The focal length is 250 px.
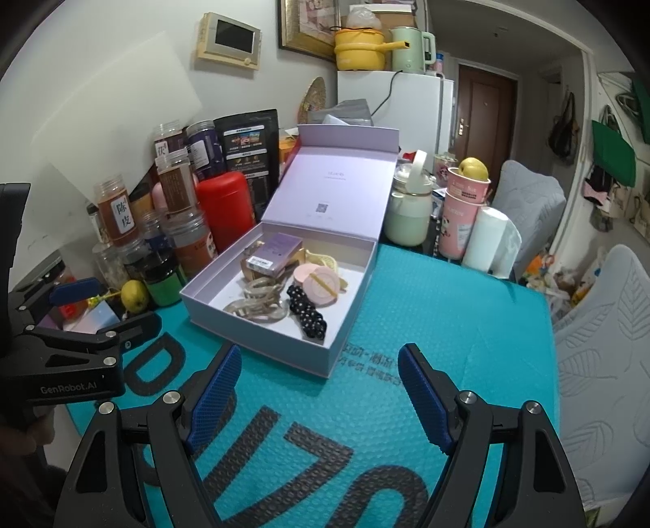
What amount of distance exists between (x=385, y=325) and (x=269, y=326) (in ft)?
0.519

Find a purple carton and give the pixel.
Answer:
[274,252]

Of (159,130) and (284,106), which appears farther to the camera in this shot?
(284,106)

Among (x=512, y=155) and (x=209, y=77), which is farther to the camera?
(x=512, y=155)

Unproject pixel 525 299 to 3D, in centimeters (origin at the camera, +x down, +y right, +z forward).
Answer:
(4.0, 37.0, 33.7)

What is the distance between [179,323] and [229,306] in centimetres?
10.2

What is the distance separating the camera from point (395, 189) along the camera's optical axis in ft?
1.445

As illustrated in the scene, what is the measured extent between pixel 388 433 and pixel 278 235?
331 mm

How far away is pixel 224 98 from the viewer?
52.2cm

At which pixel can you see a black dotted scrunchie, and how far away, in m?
(306,313), 0.322 m

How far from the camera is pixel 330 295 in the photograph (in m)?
0.358

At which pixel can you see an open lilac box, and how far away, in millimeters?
(260, 341), 281 millimeters

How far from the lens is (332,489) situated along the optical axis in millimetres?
171

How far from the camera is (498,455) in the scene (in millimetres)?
167

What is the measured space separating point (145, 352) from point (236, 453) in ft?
0.672

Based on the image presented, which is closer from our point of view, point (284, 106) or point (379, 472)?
point (379, 472)

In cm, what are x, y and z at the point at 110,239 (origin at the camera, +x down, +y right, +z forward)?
(-6.6, -36.3, 31.6)

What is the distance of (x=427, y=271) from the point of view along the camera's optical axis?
1.350 feet

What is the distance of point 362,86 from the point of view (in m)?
0.826

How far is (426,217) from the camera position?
447 mm
